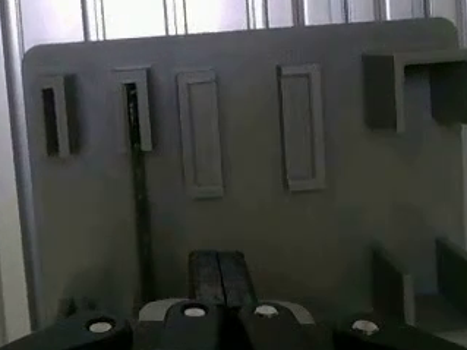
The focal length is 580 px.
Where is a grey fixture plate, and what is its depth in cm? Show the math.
Location: (283, 157)
Endpoints: (34, 190), (462, 162)
Size in pixels = sqrt((462 - 34)**2 + (190 - 162)**2) = 429 px
Real size ~ 20.6 cm
Depth = focal length * real size / size in pixels = 580 * 20.6 / 429 = 27.9 cm
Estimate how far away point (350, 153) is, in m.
0.275
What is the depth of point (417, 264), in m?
0.279
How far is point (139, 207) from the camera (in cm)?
27.5
